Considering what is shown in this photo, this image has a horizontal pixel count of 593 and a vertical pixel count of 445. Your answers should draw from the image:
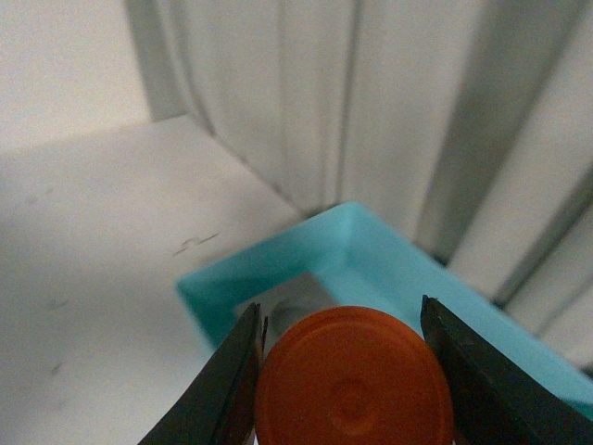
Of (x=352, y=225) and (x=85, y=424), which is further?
(x=352, y=225)

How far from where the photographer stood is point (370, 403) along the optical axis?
7.8 centimetres

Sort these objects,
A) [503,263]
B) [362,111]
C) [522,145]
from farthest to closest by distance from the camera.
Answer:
[362,111]
[503,263]
[522,145]

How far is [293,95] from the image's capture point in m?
0.46

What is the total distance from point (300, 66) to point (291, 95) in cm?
4.6

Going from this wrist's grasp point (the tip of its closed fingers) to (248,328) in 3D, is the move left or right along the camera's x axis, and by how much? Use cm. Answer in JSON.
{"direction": "left", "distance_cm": 1.9}

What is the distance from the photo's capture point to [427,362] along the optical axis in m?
0.08

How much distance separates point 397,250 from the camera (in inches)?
16.10

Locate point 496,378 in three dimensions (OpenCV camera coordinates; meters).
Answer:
(0.037, 0.028, 0.068)

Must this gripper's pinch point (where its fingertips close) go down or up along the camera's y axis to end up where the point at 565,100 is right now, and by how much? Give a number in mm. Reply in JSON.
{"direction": "up", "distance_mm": 100}

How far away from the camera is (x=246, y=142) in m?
0.61

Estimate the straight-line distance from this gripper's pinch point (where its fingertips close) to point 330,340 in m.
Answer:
0.02

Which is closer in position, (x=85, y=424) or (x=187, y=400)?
(x=187, y=400)

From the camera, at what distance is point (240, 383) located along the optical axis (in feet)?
0.23

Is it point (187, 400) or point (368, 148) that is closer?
point (187, 400)

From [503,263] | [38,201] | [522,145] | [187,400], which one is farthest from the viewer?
[38,201]

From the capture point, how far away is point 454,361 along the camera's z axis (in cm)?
7.7

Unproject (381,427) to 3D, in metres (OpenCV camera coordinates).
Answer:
(0.017, 0.041, 0.075)

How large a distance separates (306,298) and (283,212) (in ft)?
0.75

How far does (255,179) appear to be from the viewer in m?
0.63

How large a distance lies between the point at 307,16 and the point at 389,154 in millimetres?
166

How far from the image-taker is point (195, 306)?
1.148ft

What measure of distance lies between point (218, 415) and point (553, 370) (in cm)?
34.2

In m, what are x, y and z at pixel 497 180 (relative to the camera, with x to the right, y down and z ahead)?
(0.155, -0.036, 0.284)

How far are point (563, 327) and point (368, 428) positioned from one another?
0.31 metres

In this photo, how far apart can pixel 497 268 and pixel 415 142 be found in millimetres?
138

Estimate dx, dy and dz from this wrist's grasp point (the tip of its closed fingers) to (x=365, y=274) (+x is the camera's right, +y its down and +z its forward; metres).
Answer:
(0.080, 0.039, 0.372)
